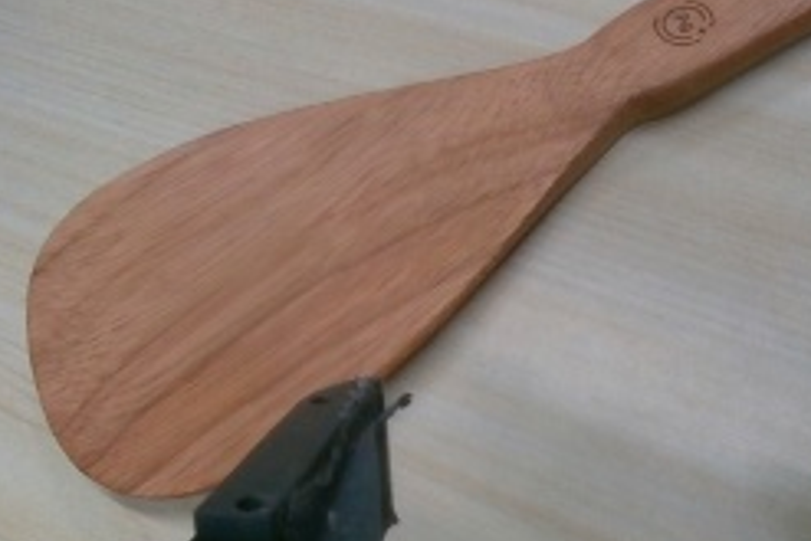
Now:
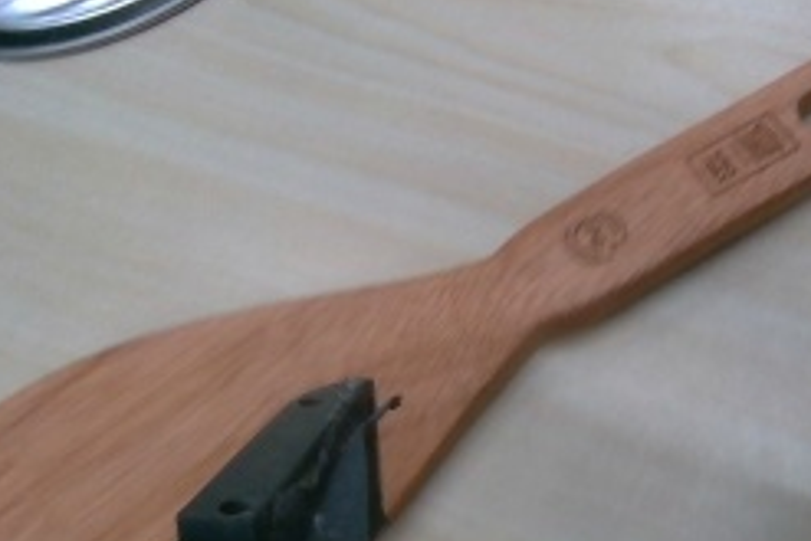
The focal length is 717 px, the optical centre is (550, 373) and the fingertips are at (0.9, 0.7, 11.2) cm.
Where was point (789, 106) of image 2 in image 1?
out of view
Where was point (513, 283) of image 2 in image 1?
[605, 65]
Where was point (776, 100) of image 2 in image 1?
out of view
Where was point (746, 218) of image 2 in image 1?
out of view
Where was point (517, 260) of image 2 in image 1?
[608, 45]
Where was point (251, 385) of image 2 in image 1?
[350, 162]
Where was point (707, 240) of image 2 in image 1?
[791, 26]
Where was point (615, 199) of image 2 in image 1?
out of view
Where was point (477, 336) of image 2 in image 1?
[571, 111]
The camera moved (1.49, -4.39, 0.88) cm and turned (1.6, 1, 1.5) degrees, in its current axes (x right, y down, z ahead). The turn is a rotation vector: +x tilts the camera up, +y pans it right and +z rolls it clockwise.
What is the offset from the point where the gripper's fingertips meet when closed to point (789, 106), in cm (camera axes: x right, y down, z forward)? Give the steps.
Match in image 1: out of view, so can't triangulate
Depth ≈ 15.1 cm
Right of the camera = (x - centre x) × depth / focal length = (789 - 550) × 15.1 / 717 = 5.0 cm
Down from the camera = (y - centre y) × depth / focal length = (106 - 373) × 15.1 / 717 = -5.6 cm
From the fingertips = (right, down, depth) - fingertips = (5.0, -5.6, 15.1) - (0.9, 0.7, 11.2) = (4.1, -6.3, 3.9) cm
Would the fingertips close on that exact spot? no
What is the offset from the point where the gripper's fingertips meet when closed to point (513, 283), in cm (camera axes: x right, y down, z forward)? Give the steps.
Match in image 1: (605, 65)
Lens distortion: small
With the camera's turn undone = (605, 65) rotated by (-1.6, -1, -1.5) degrees = (584, 88)
Shift in y = 88 - 283 = -195 px
Pixels from centre = 88 - 373 = -285 px
Depth = (focal length × move down - pixels from centre × move ahead) / shift = (717 × (-4.39) - (-285) × 0.88) / (-195) = (-3147.63 - (-250.8)) / (-195) = -2896.83 / (-195) = 14.9 cm
Right of the camera = (x - centre x) × depth / focal length = (513 - 550) × 14.9 / 717 = -0.8 cm
Down from the camera = (y - centre y) × depth / focal length = (283 - 373) × 14.9 / 717 = -1.9 cm
From the fingertips = (right, down, depth) - fingertips = (-0.8, -1.9, 14.9) - (0.9, 0.7, 11.2) = (-1.7, -2.6, 3.7) cm
Would the fingertips close on that exact spot? no
